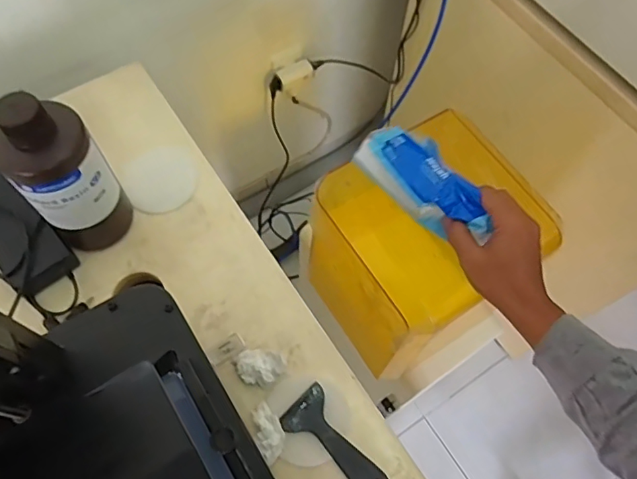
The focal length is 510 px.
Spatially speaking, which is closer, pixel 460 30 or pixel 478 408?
pixel 460 30

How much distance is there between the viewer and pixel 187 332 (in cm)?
44.3

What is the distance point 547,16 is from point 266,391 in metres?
0.68

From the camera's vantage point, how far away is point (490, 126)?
1.00 meters

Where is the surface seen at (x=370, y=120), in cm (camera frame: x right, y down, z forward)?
(15.1, -34.5, 149.3)

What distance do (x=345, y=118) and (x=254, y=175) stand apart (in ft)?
1.07

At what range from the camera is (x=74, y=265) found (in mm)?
591

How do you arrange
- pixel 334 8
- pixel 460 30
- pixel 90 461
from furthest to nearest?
pixel 334 8 > pixel 460 30 > pixel 90 461

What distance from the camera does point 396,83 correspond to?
1.16 metres

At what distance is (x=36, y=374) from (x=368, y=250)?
415mm

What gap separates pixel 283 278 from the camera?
602 millimetres

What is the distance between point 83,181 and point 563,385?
0.50m

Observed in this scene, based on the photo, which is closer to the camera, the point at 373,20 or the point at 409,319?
the point at 409,319

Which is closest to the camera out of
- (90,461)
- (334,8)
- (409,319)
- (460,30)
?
(90,461)

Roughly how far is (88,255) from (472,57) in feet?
2.40

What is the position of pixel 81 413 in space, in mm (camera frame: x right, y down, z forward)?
(-188, 138, 408)

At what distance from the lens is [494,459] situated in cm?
127.9

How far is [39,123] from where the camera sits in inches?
17.88

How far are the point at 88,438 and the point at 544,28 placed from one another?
818 mm

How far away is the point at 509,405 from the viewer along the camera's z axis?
4.186 ft

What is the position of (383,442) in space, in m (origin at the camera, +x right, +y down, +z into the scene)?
(0.067, 0.210, 0.532)

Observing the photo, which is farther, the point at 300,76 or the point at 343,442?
the point at 300,76

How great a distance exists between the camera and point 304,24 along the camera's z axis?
3.649 feet
